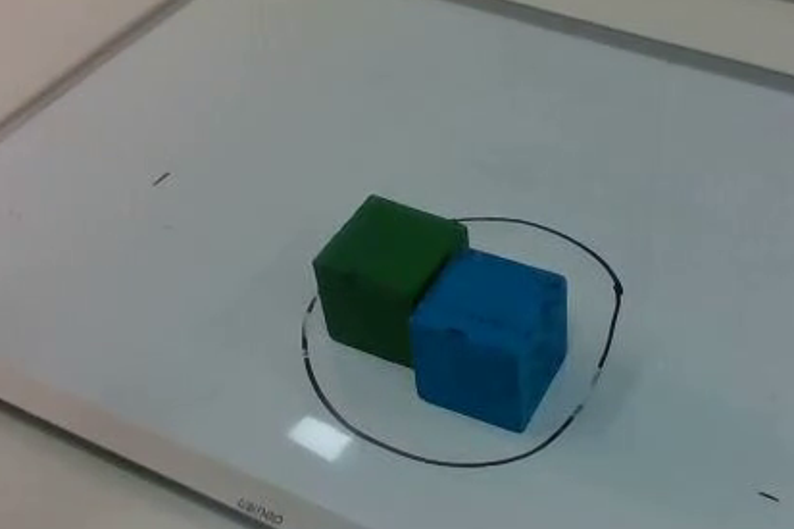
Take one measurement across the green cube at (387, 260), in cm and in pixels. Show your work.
Physical size ≈ 6.6 cm
Edge pixels: (346, 346), (412, 208)
Apparent size = √((412 - 346)² + (346 - 208)²) = 153 px
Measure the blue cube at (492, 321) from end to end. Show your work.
Physical size ≈ 6.6 cm
Edge pixels: (462, 412), (512, 263)
Apparent size = √((512 - 462)² + (412 - 263)²) = 157 px
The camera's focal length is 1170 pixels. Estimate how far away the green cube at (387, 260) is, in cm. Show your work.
Depth = focal length × physical size / apparent size = 1170 × 6.6 / 153 = 50.5 cm
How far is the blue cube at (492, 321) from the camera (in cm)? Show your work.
Depth = focal length × physical size / apparent size = 1170 × 6.6 / 157 = 49.2 cm
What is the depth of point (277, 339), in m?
0.535
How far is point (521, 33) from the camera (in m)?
0.695
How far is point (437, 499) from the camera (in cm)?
47.2
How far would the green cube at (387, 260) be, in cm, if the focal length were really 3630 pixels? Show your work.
Depth = focal length × physical size / apparent size = 3630 × 6.6 / 153 = 156.6 cm
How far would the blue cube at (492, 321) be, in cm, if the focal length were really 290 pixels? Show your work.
Depth = focal length × physical size / apparent size = 290 × 6.6 / 157 = 12.2 cm
